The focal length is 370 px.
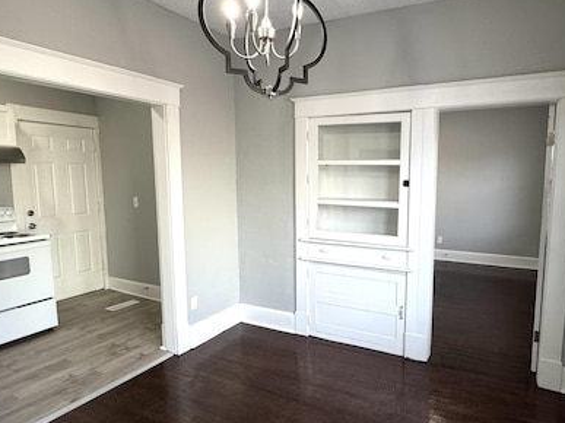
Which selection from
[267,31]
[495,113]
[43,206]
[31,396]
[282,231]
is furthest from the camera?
[495,113]

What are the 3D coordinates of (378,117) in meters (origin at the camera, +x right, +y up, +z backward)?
(0.82, 0.78, -3.01)

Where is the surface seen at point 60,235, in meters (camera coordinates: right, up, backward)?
(-2.60, -0.29, -4.81)

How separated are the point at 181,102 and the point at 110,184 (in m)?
2.38

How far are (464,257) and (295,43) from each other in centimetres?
579

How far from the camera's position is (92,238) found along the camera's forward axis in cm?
515

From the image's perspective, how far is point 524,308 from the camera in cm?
398

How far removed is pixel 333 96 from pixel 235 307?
91.3 inches

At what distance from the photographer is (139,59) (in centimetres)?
295

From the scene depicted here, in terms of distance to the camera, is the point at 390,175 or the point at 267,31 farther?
the point at 390,175

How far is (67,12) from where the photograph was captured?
2530 mm

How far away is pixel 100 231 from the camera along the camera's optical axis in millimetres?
5219

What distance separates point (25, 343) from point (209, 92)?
2.84 metres

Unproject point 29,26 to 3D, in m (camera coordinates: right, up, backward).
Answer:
(-1.43, 1.07, -2.37)

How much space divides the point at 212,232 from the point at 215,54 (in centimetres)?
164

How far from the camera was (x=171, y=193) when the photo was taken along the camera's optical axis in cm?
321

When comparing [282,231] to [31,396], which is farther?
[282,231]

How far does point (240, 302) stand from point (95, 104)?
3.20 m

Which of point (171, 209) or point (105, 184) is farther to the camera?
point (105, 184)

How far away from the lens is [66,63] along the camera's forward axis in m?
2.52

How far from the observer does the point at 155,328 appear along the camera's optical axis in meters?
3.86

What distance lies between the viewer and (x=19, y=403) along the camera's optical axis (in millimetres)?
2730

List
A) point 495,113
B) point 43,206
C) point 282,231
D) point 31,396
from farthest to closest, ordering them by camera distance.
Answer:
1. point 495,113
2. point 43,206
3. point 282,231
4. point 31,396
